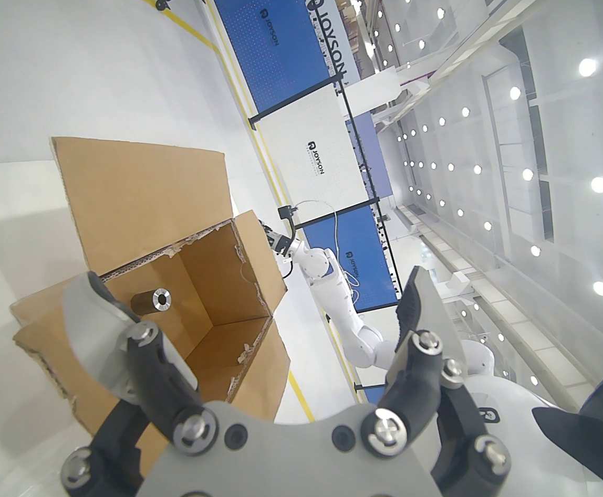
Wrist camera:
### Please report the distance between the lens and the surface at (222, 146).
It's 2.24 m away.

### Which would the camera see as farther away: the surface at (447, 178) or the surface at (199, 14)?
Farther: the surface at (447, 178)

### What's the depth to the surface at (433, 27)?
Maybe 5.49 m.

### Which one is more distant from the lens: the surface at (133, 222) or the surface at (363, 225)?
The surface at (363, 225).

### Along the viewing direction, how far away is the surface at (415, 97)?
Estimated at 6.25 m.

